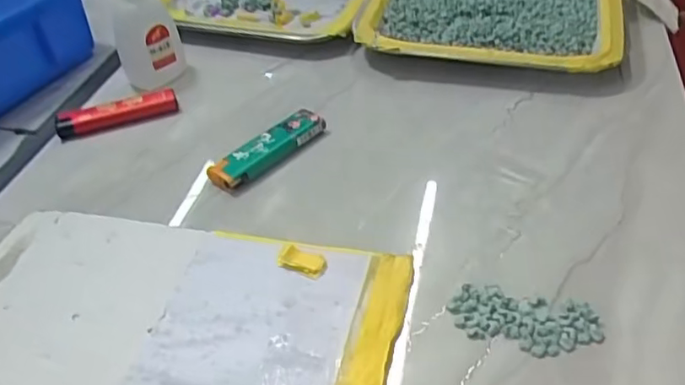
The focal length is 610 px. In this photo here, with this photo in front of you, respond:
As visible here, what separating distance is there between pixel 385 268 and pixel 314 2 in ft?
1.12

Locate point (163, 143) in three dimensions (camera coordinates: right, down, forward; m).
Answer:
(-0.116, -0.031, 0.395)

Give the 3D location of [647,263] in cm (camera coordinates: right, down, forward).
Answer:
(14.9, 3.5, 29.9)

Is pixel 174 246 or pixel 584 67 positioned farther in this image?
pixel 584 67

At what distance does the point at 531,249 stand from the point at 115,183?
9.63 inches

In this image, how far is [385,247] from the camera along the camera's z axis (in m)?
0.32

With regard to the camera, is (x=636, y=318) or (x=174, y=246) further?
(x=174, y=246)

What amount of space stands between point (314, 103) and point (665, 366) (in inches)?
10.58

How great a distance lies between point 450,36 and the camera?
459 mm

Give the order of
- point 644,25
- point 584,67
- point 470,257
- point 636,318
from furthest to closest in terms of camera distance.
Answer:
point 644,25, point 584,67, point 470,257, point 636,318

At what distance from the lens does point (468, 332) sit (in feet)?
0.89

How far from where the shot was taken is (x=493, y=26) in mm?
466

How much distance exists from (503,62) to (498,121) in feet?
0.16

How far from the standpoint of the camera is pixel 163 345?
272 millimetres

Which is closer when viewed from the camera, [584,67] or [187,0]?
[584,67]

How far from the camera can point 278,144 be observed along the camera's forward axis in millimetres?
372

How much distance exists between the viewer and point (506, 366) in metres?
0.26

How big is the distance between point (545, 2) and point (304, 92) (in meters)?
0.21

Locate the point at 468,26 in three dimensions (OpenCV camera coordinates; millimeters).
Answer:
(95, -125, 463)

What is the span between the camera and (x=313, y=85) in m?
0.44

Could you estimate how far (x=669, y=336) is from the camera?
265 millimetres

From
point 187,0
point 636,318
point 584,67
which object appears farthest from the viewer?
point 187,0

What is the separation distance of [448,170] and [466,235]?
0.166ft
